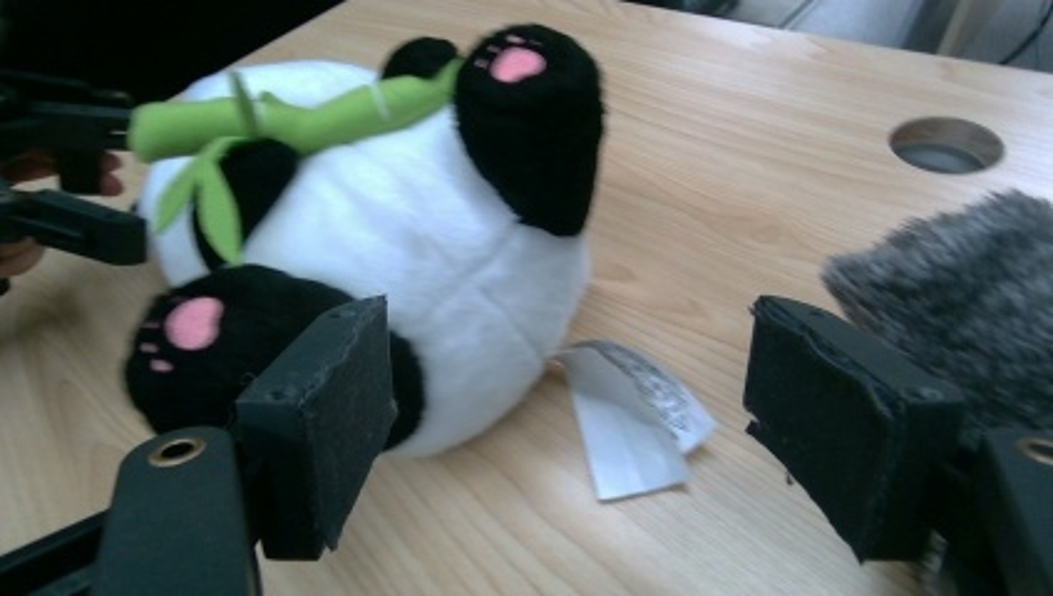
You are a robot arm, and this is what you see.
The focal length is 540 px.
Is the arm more likely to bump nearby things while moving the white sewn-in tag @ column 634, row 423 than while moving the pink-soled paw?
yes

For which would a laser rangefinder at the camera measure a shorter light flight time: the white sewn-in tag @ column 634, row 423 or the pink-soled paw?
the pink-soled paw

Would pushing the white sewn-in tag @ column 634, row 423 to the right, as seen from the camera, move it toward the pink-soled paw?
no

If the photo is flipped horizontally, on which side of the white sewn-in tag @ column 634, row 423 would the pink-soled paw appear: left or right?
right

Consider two claims. First: the white sewn-in tag @ column 634, row 423 is farther from the lens than the pink-soled paw. Second: the pink-soled paw is farther from the lens than the white sewn-in tag @ column 634, row 423. Which one is wrong, the first claim or the second claim?
the second claim

Would a positive result for the width of the white sewn-in tag @ column 634, row 423 minus the width of the pink-soled paw indicate a calculation mistake?
no

